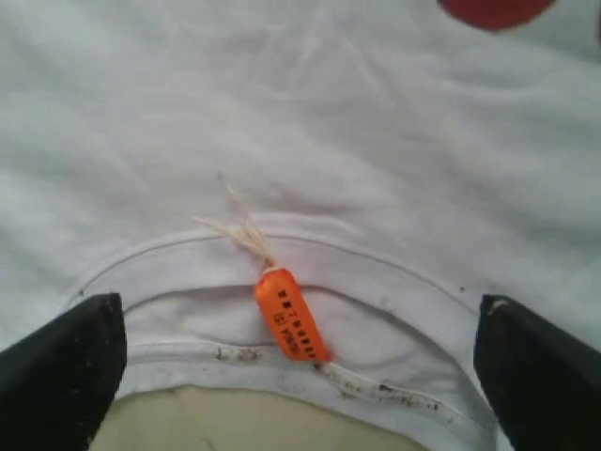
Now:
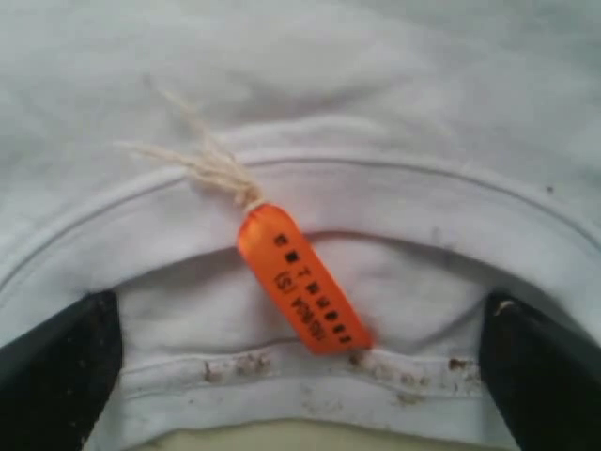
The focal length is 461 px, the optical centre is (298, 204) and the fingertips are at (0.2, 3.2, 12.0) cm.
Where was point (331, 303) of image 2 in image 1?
[307, 334]
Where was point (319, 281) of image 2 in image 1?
[302, 320]
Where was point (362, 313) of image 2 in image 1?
[327, 340]
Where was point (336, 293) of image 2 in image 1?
[312, 327]
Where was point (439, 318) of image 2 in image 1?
[377, 354]
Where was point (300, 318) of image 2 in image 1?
[285, 340]
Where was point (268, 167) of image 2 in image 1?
[284, 240]
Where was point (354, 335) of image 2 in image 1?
[318, 354]
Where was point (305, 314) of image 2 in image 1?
[289, 338]
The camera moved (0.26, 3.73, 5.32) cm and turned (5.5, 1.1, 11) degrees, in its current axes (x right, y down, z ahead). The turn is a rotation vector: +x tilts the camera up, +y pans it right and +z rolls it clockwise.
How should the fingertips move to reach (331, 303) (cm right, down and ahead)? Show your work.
In image 1: (307, 334)
Lens distortion: small
Corrected for the turn = (307, 334) rotated by (-5.5, -1.1, -11) degrees = (328, 379)
Disparity in y = 379 - 303 = 76 px
Pixels from centre = 379 - 204 = 175 px
Depth = (focal length · move down - pixels from centre · move ahead) / disparity = (461 · 3.73 - 175 · 5.32) / 76 = (1719.53 - 931) / 76 = 788.53 / 76 = 10.4 cm
Right of the camera = (x - centre x) · depth / focal length = (331 - 298) · 10.4 / 461 = 0.7 cm
Down from the camera = (y - centre y) · depth / focal length = (303 - 204) · 10.4 / 461 = 2.2 cm
From the fingertips = (right, down, depth) - fingertips = (0.7, 2.2, 10.4) - (0.2, 3.2, 12.0) = (0.5, -1.0, -1.6) cm
Would the fingertips close on that exact spot? maybe
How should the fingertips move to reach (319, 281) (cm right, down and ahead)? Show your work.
In image 1: (302, 320)
Lens distortion: small
Corrected for the turn = (302, 320) rotated by (-5.5, -1.1, -11) degrees = (320, 366)
Disparity in y = 366 - 281 = 85 px
Pixels from centre = 366 - 204 = 162 px
Depth = (focal length · move down - pixels from centre · move ahead) / disparity = (461 · 3.73 - 162 · 5.32) / 85 = (1719.53 - 861.84) / 85 = 857.69 / 85 = 10.1 cm
Right of the camera = (x - centre x) · depth / focal length = (319 - 298) · 10.1 / 461 = 0.5 cm
Down from the camera = (y - centre y) · depth / focal length = (281 - 204) · 10.1 / 461 = 1.7 cm
From the fingertips = (right, down, depth) - fingertips = (0.5, 1.7, 10.1) - (0.2, 3.2, 12.0) = (0.3, -1.5, -1.9) cm
Would the fingertips close on that exact spot? no
